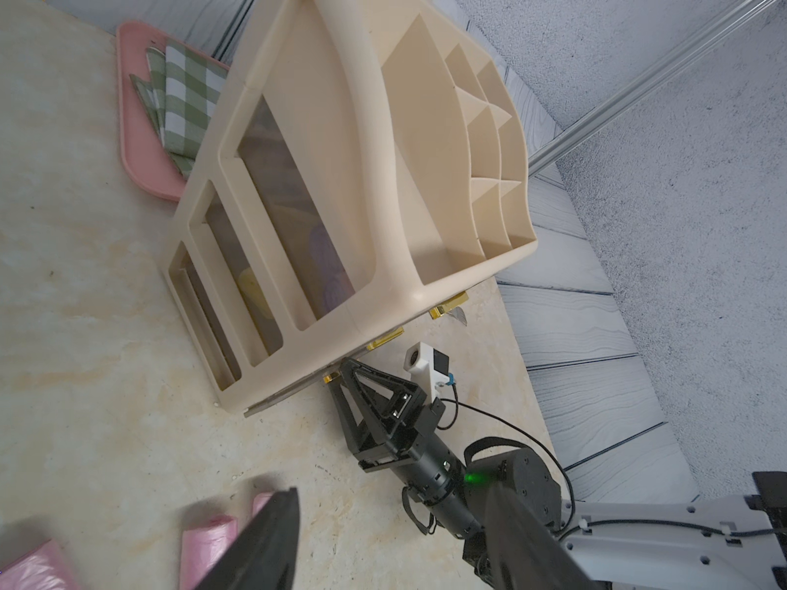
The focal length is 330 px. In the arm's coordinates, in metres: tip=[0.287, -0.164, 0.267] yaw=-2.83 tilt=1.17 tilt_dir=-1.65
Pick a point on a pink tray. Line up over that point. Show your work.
Pink tray: pixel (132, 153)
Where the gripper would land: (167, 518)
Offset right in the image ~ -0.123 m
Offset up in the image ~ 0.292 m
Image right, in the arm's axes = (cos(yaw), sin(yaw)) = (cos(-2.83), sin(-2.83)) = (-0.952, -0.307)
Image up, in the arm's axes = (-sin(yaw), cos(yaw)) = (0.307, -0.952)
Move = offset right * image right + offset up * image up = -0.123 * (-0.952, -0.307) + 0.292 * (0.307, -0.952) = (0.207, -0.240) m
Goal = tip + move = (0.287, -0.164) + (0.207, -0.240) = (0.494, -0.404) m
Distance to move = sqrt(0.207**2 + (-0.240)**2) = 0.317 m
Lined up before moving (within 0.02 m)? 0.317 >= 0.02, so no
